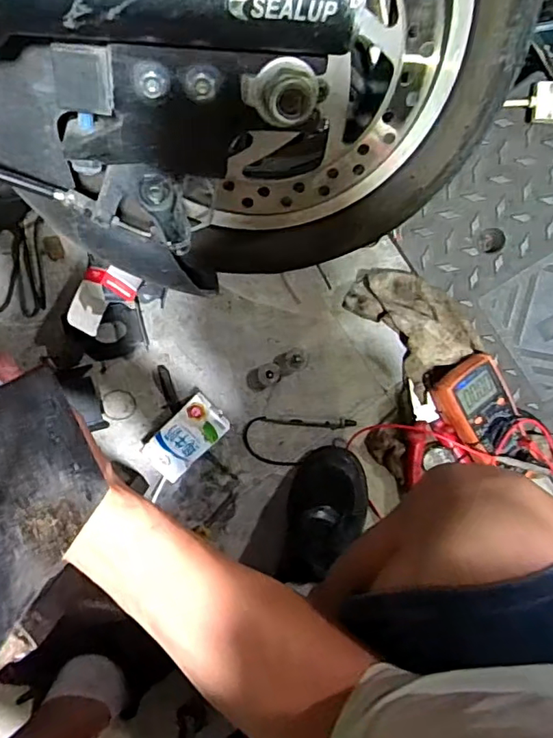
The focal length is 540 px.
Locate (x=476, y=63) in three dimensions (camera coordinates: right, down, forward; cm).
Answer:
(9.0, -13.9, 24.6)

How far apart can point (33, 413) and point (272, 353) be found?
47.8cm

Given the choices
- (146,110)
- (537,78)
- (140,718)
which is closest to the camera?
(146,110)

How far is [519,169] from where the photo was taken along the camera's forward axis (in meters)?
0.705

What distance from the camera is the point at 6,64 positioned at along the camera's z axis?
0.200 meters

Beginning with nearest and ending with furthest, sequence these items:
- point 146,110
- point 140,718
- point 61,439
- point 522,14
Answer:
1. point 146,110
2. point 522,14
3. point 61,439
4. point 140,718

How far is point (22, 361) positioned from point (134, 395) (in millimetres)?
154

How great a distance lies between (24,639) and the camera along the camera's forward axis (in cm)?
38.8

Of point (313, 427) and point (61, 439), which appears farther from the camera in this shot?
point (313, 427)

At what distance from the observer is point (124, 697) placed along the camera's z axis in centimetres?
69.0

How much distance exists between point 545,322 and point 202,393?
0.485m

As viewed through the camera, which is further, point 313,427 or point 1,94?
point 313,427

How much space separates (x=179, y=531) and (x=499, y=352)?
0.553m

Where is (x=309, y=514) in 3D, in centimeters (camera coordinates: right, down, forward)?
(4.3, 19.4, 72.3)

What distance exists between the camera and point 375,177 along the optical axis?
28.1 cm

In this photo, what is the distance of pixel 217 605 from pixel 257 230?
0.853ft

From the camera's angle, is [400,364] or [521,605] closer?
[521,605]

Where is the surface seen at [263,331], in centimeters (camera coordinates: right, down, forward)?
(-1.8, -5.3, 75.2)

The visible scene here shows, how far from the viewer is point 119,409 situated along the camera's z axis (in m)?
0.747

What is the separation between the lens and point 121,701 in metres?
0.683

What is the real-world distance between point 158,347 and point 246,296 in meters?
0.139

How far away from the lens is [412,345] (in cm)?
73.8

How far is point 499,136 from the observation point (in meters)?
0.704
